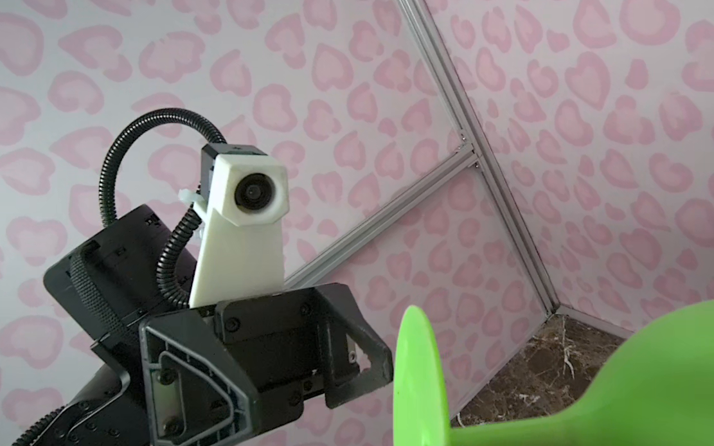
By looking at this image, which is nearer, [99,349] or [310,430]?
[99,349]

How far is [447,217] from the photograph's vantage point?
0.86 m

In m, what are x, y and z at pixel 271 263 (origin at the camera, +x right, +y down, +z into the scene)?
(-0.046, 0.023, 0.266)

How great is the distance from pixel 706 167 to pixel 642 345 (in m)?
0.50

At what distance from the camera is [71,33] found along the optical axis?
0.68m

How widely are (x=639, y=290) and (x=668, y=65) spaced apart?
38.3 cm

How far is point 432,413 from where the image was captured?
3.81 inches

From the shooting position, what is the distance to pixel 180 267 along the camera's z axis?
311mm

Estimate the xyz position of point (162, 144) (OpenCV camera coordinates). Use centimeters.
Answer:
(-27.7, -10.8, 71.9)

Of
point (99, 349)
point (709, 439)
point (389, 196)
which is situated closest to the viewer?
point (709, 439)

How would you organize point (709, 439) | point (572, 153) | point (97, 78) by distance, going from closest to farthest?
point (709, 439) < point (572, 153) < point (97, 78)

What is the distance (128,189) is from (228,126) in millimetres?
163

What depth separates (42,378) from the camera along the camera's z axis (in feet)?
2.32

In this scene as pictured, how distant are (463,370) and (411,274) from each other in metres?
0.24

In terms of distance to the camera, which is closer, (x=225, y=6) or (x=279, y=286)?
(x=279, y=286)

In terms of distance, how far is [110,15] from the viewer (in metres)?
0.69

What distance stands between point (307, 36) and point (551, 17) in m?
0.40

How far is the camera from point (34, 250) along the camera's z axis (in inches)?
27.24

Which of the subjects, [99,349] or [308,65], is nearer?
[99,349]

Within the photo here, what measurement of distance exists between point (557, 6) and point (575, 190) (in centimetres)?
28.3

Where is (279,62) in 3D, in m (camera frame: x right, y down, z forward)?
(-0.117, -0.244, 0.750)

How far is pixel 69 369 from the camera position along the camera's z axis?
715 millimetres

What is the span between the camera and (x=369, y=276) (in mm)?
828
